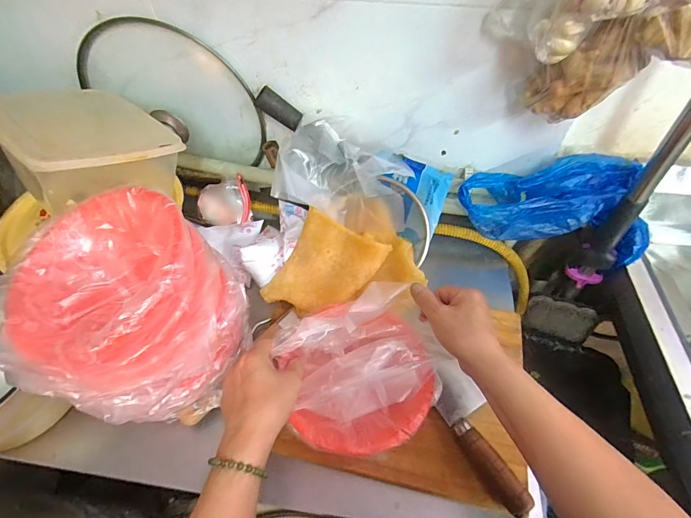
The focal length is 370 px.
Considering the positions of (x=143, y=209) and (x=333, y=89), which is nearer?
(x=143, y=209)

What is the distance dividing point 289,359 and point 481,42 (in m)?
0.47

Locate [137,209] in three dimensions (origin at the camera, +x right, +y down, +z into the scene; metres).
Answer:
(-0.214, -0.051, 0.378)

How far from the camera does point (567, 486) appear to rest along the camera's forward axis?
29.7 cm

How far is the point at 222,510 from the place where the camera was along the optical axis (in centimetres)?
30.0

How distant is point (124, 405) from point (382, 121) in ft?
1.63

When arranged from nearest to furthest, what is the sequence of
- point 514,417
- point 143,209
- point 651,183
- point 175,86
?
point 514,417 < point 143,209 < point 651,183 < point 175,86

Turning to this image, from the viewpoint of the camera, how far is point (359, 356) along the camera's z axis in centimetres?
42.2

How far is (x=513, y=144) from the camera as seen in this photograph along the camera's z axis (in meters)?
0.59

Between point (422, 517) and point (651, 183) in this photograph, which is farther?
point (422, 517)

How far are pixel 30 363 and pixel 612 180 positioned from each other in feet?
2.37

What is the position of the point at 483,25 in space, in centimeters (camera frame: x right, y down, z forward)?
(17.1, -29.1, 45.7)

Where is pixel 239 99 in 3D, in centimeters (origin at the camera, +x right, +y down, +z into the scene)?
(-16.9, -25.3, 58.5)

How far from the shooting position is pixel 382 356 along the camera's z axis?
0.41 m

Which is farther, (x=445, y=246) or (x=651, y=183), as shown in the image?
(x=445, y=246)

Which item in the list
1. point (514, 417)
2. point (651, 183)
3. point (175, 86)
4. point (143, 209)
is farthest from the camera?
point (175, 86)

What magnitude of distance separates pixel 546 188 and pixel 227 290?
1.524 ft

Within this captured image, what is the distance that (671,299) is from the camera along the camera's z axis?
0.54 m

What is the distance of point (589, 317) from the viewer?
64.4 centimetres

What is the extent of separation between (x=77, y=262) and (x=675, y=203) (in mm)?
871

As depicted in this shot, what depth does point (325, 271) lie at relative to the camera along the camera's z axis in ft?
1.67

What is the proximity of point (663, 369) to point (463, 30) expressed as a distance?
1.670 feet

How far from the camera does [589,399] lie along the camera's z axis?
2.068 ft
